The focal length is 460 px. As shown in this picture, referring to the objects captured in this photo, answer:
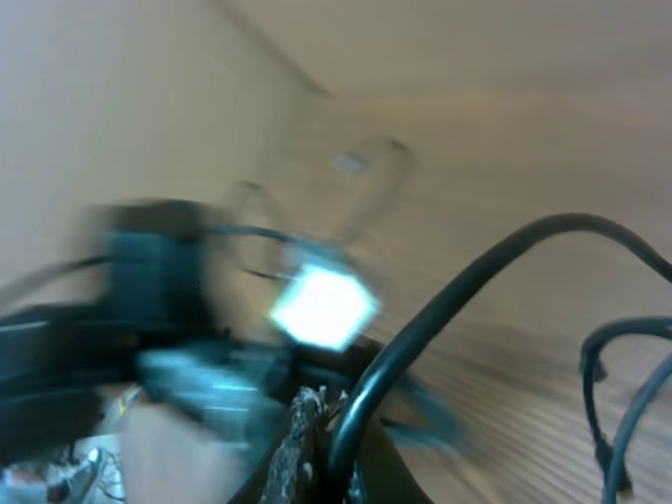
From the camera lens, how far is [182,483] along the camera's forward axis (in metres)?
0.63

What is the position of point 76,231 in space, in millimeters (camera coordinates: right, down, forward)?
(-465, -37, 818)

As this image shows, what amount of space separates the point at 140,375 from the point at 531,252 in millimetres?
318

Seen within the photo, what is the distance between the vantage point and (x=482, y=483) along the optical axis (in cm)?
33.2

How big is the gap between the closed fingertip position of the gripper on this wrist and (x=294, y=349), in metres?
0.17

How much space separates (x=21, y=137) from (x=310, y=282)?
751mm

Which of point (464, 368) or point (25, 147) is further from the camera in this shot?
point (25, 147)

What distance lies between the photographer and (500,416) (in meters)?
0.35

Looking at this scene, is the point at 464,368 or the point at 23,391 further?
the point at 464,368

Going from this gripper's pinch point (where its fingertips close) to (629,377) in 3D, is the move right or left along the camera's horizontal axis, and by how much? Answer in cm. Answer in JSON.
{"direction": "right", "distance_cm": 19.1}

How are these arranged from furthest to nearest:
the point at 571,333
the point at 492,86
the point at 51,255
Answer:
the point at 51,255
the point at 492,86
the point at 571,333

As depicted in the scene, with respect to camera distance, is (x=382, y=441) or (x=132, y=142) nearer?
(x=382, y=441)

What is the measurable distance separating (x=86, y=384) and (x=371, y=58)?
1.942 feet

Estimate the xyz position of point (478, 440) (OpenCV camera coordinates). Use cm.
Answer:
(11.0, 14.6, 34.9)

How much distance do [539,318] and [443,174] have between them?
224 millimetres

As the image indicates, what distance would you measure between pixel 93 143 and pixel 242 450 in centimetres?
74.5

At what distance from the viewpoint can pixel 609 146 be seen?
0.38 metres

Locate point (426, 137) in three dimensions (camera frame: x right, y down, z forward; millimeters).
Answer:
(117, -148, 586)

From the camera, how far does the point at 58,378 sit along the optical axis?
237 mm

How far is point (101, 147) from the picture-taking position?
804 millimetres

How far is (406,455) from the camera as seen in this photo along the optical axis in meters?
0.39

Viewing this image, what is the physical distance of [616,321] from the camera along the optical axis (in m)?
0.31

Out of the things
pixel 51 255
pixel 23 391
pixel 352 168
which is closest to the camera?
pixel 23 391

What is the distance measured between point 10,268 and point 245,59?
564 millimetres

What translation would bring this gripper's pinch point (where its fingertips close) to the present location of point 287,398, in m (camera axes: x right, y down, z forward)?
(-0.026, 0.042, 0.143)

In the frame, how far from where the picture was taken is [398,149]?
62.2 centimetres

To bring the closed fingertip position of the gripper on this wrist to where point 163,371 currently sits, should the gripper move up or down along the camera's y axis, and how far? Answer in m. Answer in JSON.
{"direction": "down", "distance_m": 0.033}
